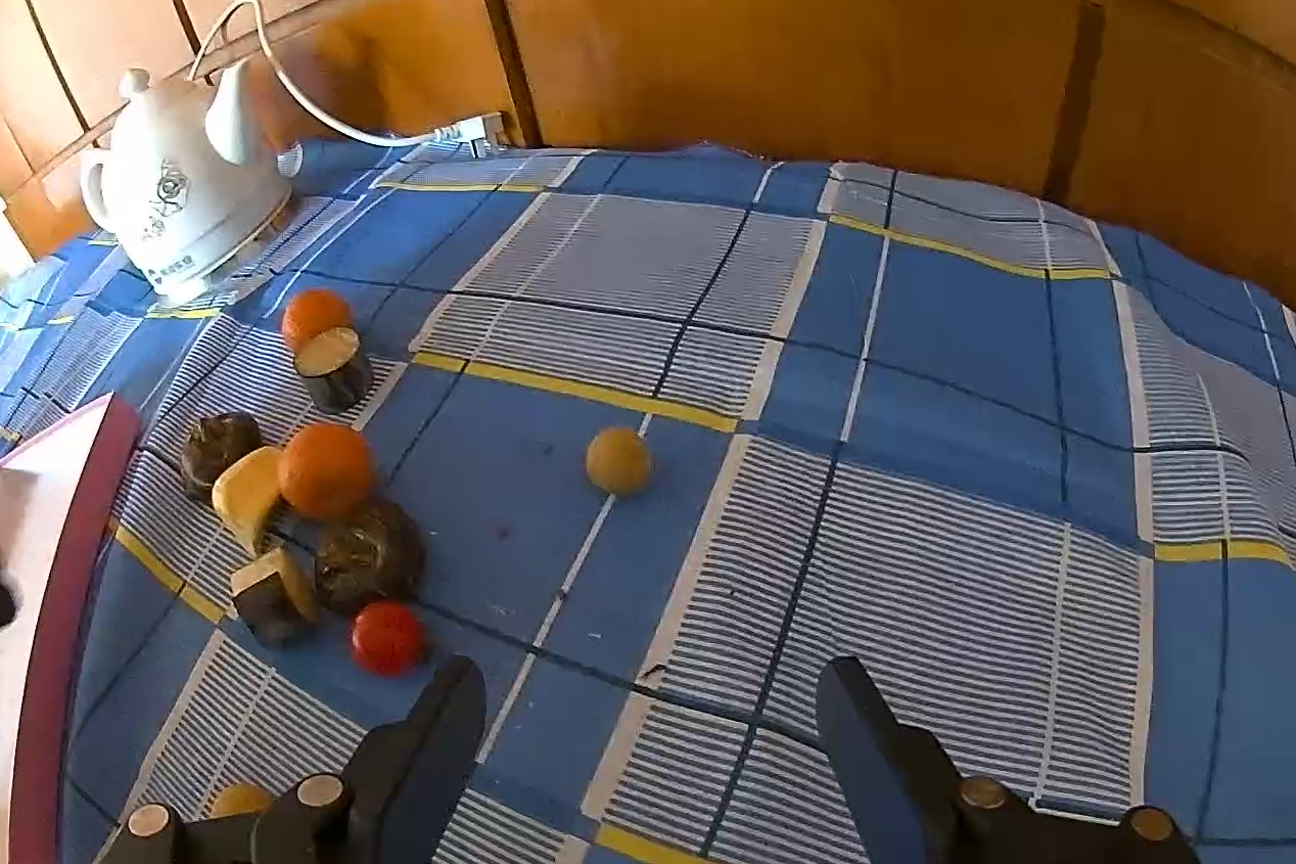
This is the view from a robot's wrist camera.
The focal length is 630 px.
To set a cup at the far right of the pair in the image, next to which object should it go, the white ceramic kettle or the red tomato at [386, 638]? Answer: the red tomato
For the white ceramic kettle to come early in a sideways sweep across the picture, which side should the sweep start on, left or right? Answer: left
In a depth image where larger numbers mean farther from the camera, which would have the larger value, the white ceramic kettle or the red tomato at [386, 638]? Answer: the white ceramic kettle
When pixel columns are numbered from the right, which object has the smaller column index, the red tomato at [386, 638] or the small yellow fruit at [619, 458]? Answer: the small yellow fruit
